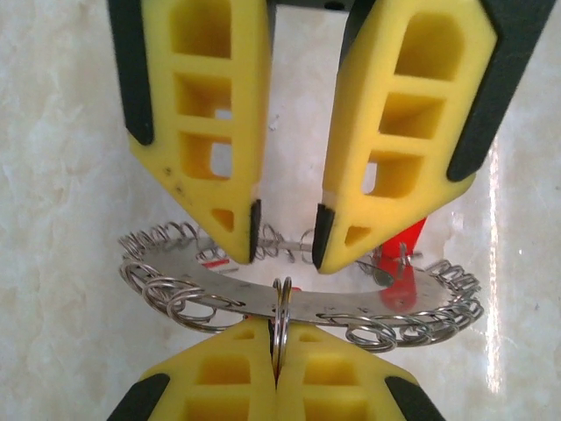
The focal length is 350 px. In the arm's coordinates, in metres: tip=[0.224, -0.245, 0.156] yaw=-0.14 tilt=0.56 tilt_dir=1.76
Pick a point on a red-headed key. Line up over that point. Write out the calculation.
Red-headed key: at (406, 240)
Spot straight below the gripper: (319, 280)
Error right in the image ≈ 0.056 m
Error up in the image ≈ 0.027 m
Image right, in the arm's axes = (cos(yaw), sin(yaw)) = (cos(-0.14), sin(-0.14)) = (0.990, -0.140)
Image up, in the arm's axes = (-sin(yaw), cos(yaw)) = (0.140, 0.990)
Move = error right × image right + error up × image up = 0.056 × (0.990, -0.140) + 0.027 × (0.140, 0.990) = (0.059, 0.019) m
Goal = tip + move = (0.224, -0.245) + (0.059, 0.019) = (0.283, -0.226) m
Distance to move = √(0.059² + 0.019²) = 0.062 m
Lined up to begin with (within 0.02 m)? 0.062 ≥ 0.02, so no
